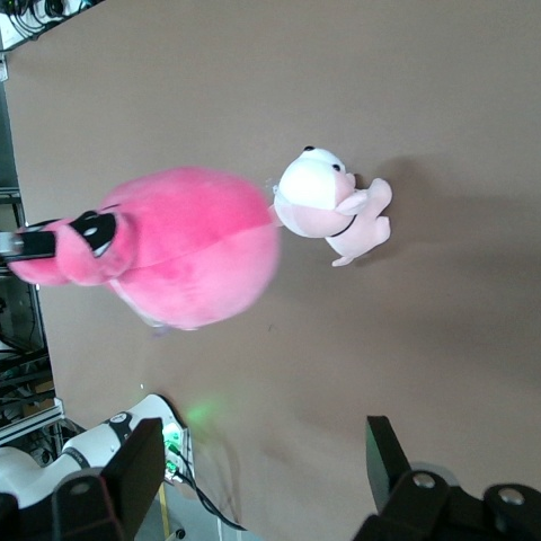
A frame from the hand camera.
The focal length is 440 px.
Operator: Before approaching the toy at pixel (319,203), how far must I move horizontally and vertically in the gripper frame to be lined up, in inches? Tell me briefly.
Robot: Shift 2 in right and 4 in up.
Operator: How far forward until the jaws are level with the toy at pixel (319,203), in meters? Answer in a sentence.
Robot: The along-axis distance from the fingertips to the toy at pixel (319,203) works out to 0.38 m.
